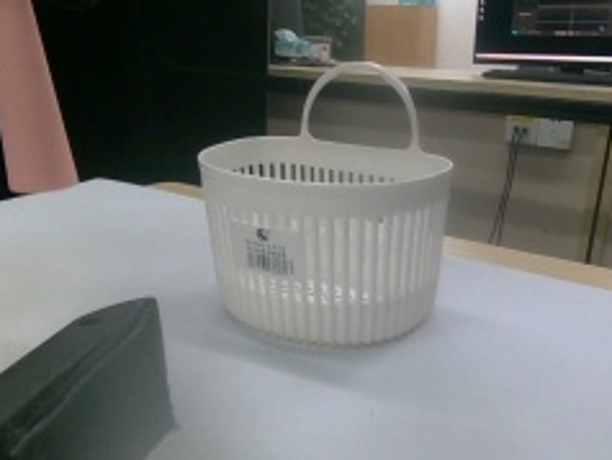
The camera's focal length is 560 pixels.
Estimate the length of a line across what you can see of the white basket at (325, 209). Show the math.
Actual span ≈ 14.3 cm
Edge pixels: (208, 226), (447, 190)
Apparent span = √((447 - 208)² + (226 - 190)²) = 242 px
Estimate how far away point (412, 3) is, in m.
3.82
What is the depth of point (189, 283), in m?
0.41
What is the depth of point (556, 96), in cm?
138.1
